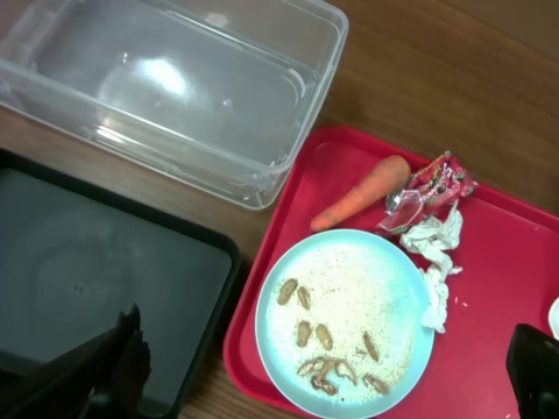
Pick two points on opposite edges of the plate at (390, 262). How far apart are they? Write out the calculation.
Real size ≈ 17.2 cm
Opposite edges: (257, 336), (422, 313)
Size in pixels = √((422 − 257)² + (336 − 313)²) = 167 px
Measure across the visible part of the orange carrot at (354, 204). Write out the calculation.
Real size ≈ 11.3 cm
Opposite edges: (327, 228), (405, 162)
Size in pixels = √((405 − 327)² + (228 − 162)²) = 102 px
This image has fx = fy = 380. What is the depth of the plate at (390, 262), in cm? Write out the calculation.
Distance from the camera = focal length × real size / size in pixels = 380 × 17.2 / 167 = 39.1 cm
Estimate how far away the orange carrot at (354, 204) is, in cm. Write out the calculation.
Distance from the camera = focal length × real size / size in pixels = 380 × 11.3 / 102 = 42.1 cm
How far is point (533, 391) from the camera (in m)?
0.084
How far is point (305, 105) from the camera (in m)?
0.443
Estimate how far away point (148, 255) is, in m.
0.372
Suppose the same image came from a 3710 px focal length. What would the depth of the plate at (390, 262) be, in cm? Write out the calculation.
Distance from the camera = focal length × real size / size in pixels = 3710 × 17.2 / 167 = 382.1 cm
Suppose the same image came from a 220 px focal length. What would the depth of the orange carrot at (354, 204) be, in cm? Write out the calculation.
Distance from the camera = focal length × real size / size in pixels = 220 × 11.3 / 102 = 24.4 cm
